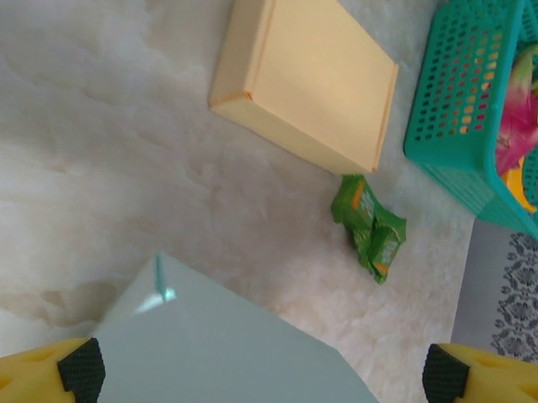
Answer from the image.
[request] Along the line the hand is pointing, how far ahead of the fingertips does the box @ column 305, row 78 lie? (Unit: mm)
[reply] 198 mm.
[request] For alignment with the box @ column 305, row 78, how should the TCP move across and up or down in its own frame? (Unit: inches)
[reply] 1.1 in to the right / 2.1 in up.
